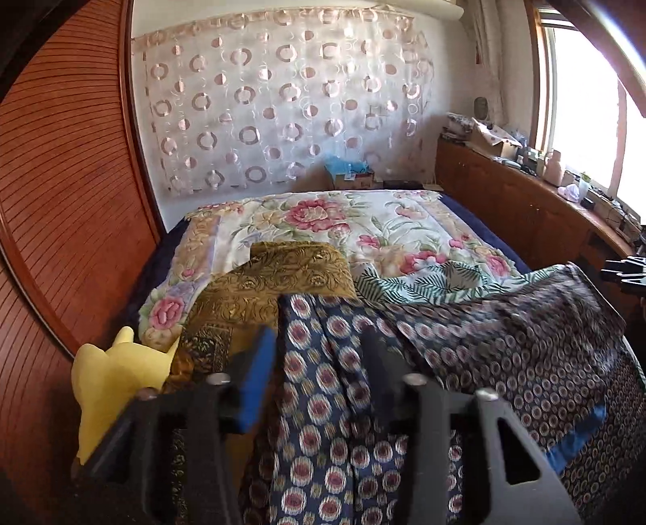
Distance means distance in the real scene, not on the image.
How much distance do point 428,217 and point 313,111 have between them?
3.655 ft

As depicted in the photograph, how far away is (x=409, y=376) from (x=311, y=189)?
1.87m

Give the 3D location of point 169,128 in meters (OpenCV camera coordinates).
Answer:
(-1.049, -1.017, 1.325)

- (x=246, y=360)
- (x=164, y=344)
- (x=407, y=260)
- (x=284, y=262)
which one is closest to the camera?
(x=246, y=360)

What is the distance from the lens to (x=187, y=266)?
708mm

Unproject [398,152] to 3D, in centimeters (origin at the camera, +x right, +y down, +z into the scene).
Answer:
(63.5, -94.5, 173.6)

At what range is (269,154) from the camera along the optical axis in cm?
162.0

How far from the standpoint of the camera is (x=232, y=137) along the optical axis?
1.49 m

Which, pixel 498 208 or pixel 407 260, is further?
pixel 498 208

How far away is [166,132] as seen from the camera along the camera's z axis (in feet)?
4.39

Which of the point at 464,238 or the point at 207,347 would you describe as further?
the point at 464,238

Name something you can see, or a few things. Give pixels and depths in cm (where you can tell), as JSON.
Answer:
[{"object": "yellow plush toy", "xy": [109, 384]}, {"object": "bed", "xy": [404, 226], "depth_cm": 95.4}, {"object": "golden pillow", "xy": [283, 279], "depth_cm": 22.9}, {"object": "dark medallion-print garment", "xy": [505, 347]}, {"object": "blue inner band", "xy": [577, 436]}]

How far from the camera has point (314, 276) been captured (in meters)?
0.23

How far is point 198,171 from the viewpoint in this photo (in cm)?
157.3

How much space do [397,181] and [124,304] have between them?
1.95 m

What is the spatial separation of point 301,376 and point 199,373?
0.09 m

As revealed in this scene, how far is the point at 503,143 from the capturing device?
3.729 ft

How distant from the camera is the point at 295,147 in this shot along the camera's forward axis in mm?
1622
